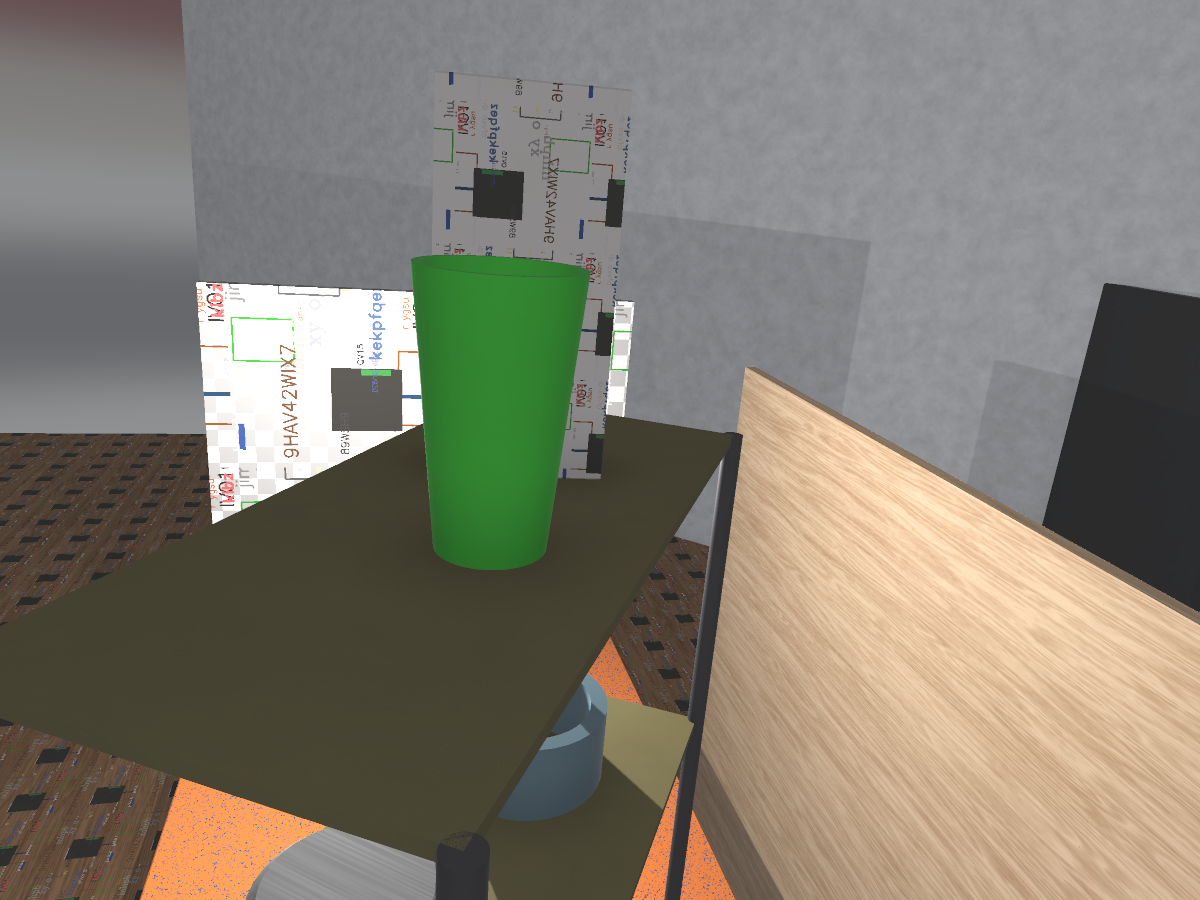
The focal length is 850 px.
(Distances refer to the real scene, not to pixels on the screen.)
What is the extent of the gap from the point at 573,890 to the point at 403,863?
0.179 metres

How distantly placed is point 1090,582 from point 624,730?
48.1 cm

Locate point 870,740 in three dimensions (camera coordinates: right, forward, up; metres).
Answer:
(0.359, 1.122, -0.385)

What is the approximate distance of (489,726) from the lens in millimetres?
232

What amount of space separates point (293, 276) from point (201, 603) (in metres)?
4.856

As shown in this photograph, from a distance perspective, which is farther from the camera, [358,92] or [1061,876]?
[358,92]

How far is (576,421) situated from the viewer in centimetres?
41.8

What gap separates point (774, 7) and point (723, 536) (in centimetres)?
316.5

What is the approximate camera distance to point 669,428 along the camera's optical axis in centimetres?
53.0

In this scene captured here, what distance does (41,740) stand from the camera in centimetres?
225.0

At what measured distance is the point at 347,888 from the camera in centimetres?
28.2

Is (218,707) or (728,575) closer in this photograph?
(218,707)

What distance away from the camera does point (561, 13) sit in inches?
141.07

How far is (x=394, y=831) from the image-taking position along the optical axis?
0.194 m

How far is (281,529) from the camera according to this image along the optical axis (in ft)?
1.126

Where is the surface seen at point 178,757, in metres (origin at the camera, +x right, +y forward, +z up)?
(-0.105, 0.211, -0.077)

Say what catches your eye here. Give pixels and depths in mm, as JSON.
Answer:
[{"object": "cup", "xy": [495, 399], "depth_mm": 296}]

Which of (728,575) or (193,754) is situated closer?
(193,754)
